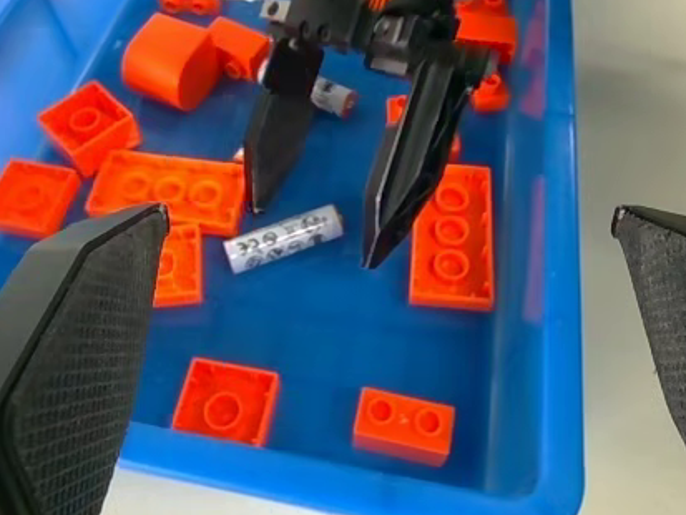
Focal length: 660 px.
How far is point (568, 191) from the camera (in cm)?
20.5
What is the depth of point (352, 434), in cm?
21.6
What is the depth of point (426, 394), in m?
0.223
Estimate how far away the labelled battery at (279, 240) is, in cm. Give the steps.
Physical size ≈ 4.5 cm
Edge pixels: (228, 259), (341, 219)
Size in the image = sqrt((341 - 228)^2 + (259 - 219)^2) = 120 px
Depth = focal length * physical size / size in the image = 660 * 4.5 / 120 = 24.8 cm
